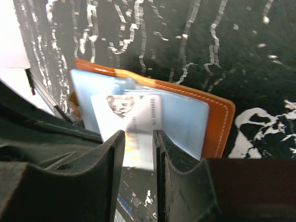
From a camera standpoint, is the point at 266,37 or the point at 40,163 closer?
the point at 266,37

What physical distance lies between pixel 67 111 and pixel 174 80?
0.323 meters

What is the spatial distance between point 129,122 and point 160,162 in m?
0.064

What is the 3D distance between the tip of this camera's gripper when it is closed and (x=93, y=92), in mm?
55

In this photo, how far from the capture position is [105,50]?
0.198 meters

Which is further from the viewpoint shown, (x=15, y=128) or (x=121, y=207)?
(x=121, y=207)

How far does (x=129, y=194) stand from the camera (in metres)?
0.295

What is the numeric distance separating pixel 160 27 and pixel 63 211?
0.422 ft

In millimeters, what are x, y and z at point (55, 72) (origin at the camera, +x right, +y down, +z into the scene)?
(-190, -82, 366)

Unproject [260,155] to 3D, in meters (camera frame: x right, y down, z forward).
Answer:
(0.069, 0.027, 0.111)

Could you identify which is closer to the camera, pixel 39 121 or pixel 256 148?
pixel 256 148

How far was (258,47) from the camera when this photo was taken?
0.303 feet

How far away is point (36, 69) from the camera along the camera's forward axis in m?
0.480

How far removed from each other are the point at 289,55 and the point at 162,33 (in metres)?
0.081

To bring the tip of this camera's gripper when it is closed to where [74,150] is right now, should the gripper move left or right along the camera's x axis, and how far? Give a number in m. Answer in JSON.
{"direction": "left", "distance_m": 0.055}

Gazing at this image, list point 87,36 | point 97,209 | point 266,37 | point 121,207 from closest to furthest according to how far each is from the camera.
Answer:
point 97,209 < point 266,37 < point 87,36 < point 121,207

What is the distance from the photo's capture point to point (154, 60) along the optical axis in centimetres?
15.0

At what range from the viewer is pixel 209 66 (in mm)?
115

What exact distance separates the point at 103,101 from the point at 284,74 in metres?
0.117

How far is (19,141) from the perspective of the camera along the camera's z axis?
0.434 ft

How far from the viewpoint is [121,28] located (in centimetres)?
16.6

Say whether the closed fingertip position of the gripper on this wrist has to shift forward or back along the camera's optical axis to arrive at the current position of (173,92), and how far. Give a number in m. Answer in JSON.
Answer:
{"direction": "back", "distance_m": 0.020}

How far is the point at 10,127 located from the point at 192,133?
0.444ft

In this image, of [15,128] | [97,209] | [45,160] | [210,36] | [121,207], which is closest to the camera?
[97,209]

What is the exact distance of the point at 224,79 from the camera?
111mm

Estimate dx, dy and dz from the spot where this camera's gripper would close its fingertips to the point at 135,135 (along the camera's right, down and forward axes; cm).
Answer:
(-0.3, 0.3, 1.1)

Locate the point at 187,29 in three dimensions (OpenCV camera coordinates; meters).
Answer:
(0.026, -0.055, 0.118)
